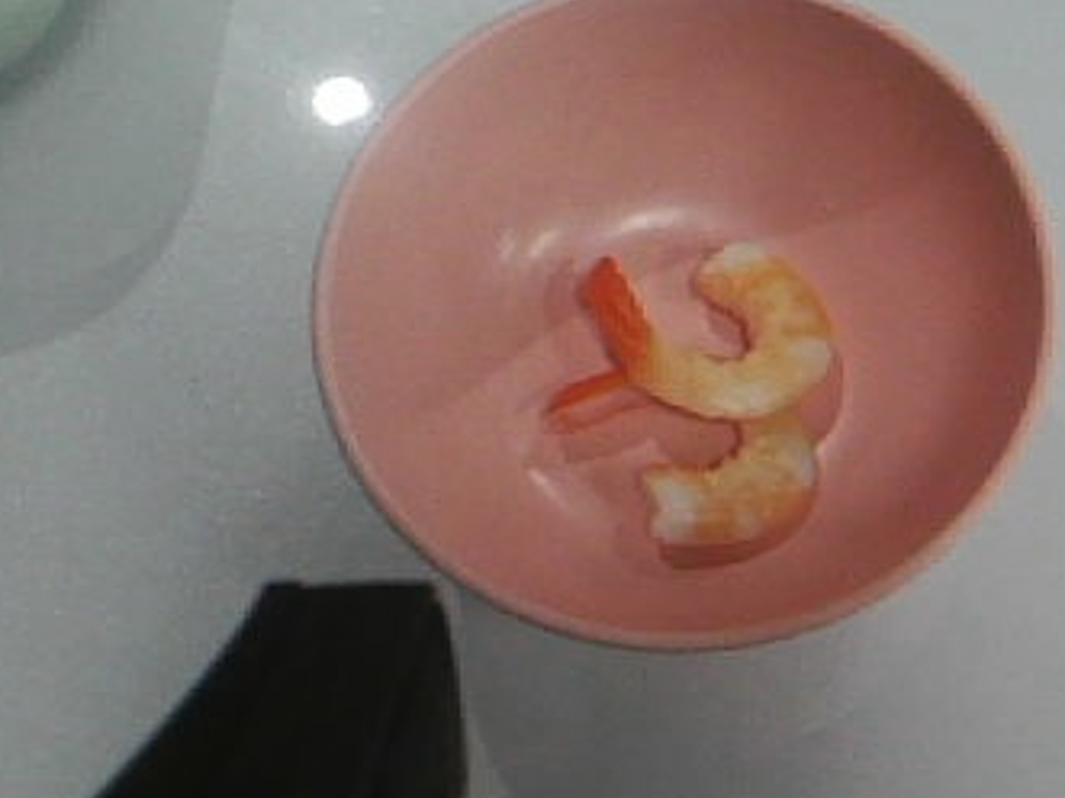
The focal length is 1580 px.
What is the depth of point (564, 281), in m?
0.340
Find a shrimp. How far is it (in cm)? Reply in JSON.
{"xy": [757, 490], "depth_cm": 31.8}
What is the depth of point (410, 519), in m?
0.270
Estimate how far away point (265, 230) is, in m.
0.357
